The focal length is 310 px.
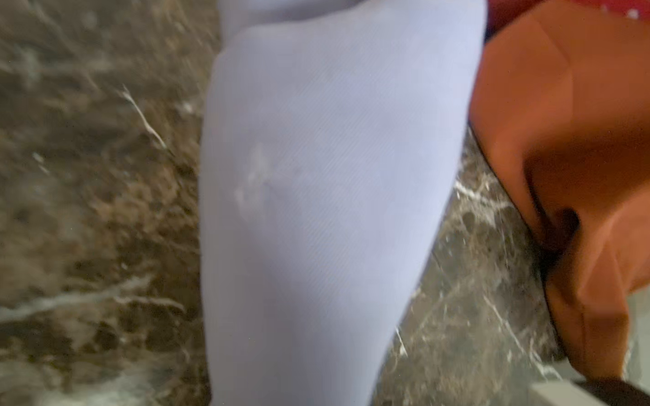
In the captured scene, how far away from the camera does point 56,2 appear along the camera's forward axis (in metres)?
0.094

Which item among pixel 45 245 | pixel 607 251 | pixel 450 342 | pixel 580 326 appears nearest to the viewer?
pixel 45 245

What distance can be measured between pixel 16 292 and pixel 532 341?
14.50 inches

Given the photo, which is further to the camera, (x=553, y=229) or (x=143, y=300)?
(x=553, y=229)

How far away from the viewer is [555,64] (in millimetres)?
223

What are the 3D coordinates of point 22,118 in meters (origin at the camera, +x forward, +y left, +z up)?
(0.089, 0.101, 0.026)

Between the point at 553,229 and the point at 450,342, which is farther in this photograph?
the point at 553,229

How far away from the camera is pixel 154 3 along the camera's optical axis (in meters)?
0.114

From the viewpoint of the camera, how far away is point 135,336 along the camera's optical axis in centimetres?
11.1

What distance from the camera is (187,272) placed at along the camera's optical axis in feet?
0.403

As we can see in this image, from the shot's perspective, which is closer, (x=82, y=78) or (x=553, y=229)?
(x=82, y=78)

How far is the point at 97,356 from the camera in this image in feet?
0.340

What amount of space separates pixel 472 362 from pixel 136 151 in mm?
259

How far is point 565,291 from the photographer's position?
303mm

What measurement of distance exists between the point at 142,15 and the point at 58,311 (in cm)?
10.8

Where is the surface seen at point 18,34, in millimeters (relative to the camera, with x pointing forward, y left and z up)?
(88, 103, 53)

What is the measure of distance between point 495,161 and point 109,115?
0.272 meters

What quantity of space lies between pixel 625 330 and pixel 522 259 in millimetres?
98

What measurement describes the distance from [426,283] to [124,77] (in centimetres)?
20.4

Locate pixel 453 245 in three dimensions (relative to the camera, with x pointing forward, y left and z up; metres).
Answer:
(0.239, -0.091, -0.028)

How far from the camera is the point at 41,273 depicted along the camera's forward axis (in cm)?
9.3

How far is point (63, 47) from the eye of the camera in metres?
0.096

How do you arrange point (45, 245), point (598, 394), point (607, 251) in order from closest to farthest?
point (45, 245), point (598, 394), point (607, 251)
